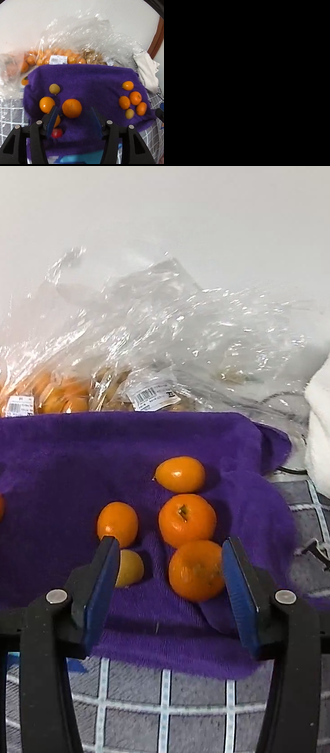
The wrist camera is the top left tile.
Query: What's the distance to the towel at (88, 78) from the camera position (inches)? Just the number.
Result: 8.9
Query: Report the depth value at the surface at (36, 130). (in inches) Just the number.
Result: 2.1
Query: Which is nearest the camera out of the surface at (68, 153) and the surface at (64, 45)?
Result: surface at (68, 153)
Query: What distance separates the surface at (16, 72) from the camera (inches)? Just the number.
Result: 6.2
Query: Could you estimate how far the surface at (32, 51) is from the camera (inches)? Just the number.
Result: 8.8
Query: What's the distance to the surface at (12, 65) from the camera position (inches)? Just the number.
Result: 6.2
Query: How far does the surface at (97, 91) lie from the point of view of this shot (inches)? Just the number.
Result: 8.1
